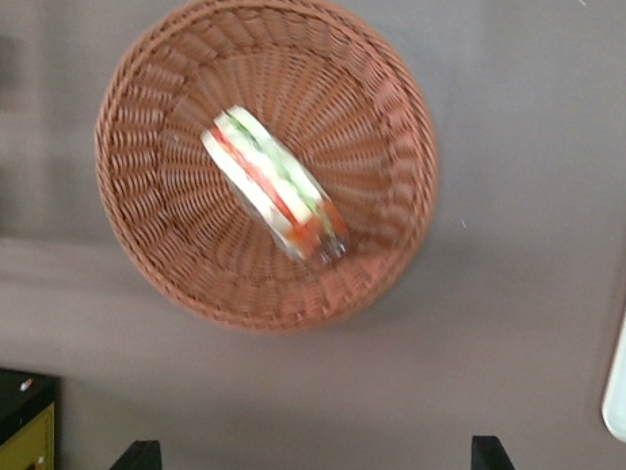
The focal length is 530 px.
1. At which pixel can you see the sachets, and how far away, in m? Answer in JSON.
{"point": null, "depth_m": null}
2. Distance of pixel (304, 180) relative to the sandwich at (273, 186)? I need it in m. Answer in JSON.
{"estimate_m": 0.026}
